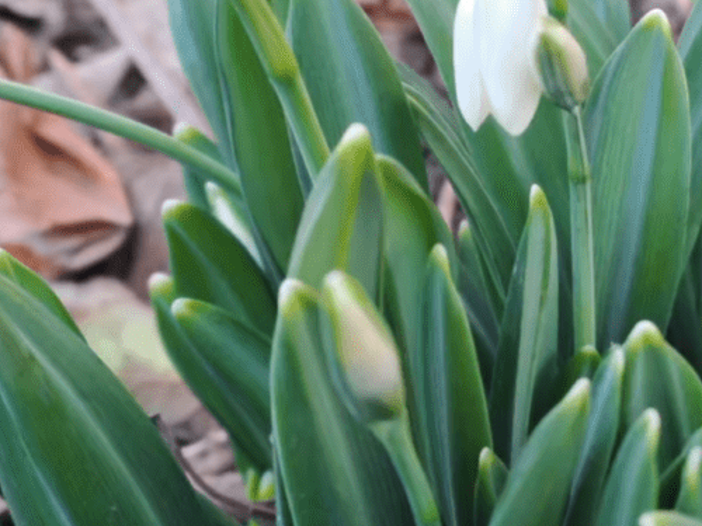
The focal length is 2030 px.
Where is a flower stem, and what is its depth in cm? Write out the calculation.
Position in the image: (581, 236)
Opposite edges: (576, 108), (584, 347)
Size in the image = √((584 - 576)² + (347 - 108)²) = 239 px
Physical size ≈ 3.1 cm
Distance = focal length · physical size / size in the image = 2030 · 3.1 / 239 = 26.3 cm
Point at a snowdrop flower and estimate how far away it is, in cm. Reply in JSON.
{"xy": [499, 41], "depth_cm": 24.0}
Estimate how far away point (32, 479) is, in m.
0.252
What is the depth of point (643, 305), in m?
0.291
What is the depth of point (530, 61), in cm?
23.9
